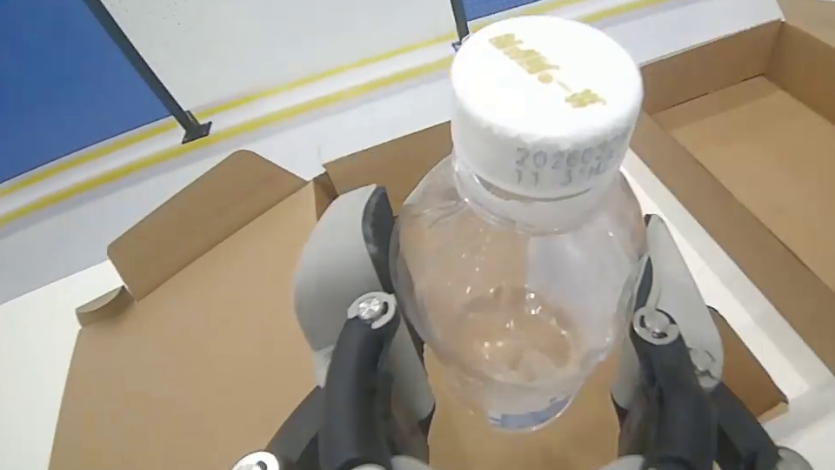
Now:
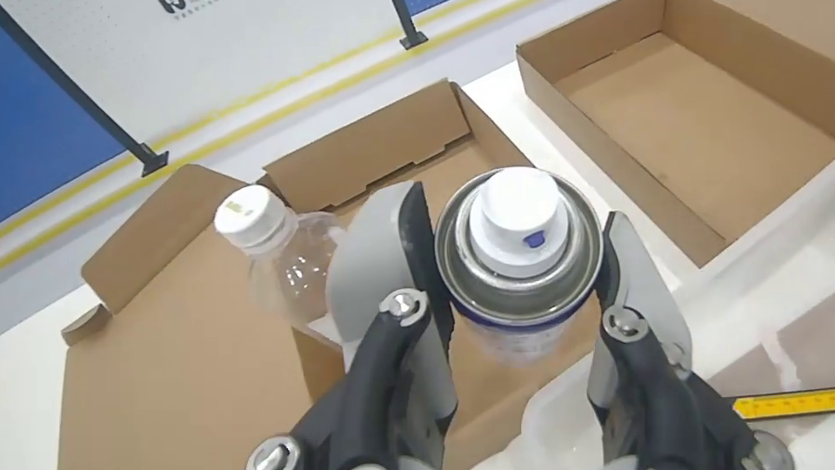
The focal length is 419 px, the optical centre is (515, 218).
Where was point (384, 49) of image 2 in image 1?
[437, 49]
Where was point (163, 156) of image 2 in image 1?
[205, 125]
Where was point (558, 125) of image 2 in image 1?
[648, 162]
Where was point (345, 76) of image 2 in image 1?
[394, 72]
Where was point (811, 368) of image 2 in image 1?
out of view
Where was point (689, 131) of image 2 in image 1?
[799, 190]
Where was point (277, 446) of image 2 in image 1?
on the gripper
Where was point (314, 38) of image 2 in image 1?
[369, 31]
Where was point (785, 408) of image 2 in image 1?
out of view
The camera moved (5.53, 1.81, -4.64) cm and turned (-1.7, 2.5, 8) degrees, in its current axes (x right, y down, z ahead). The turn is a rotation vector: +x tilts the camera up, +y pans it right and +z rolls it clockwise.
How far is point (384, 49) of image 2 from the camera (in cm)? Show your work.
Match in image 1: (437, 49)
Lens distortion: small
Corrected for the turn = (437, 49) rotated by (1.7, -2.5, -8) degrees = (393, 47)
Shift in x = 393 - 384 = 9 px, too small to triangulate
Estimated depth ≈ 221.0 cm
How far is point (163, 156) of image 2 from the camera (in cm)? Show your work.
Match in image 1: (205, 125)
Lens distortion: too large to triangulate
Estimated depth ≈ 198.2 cm
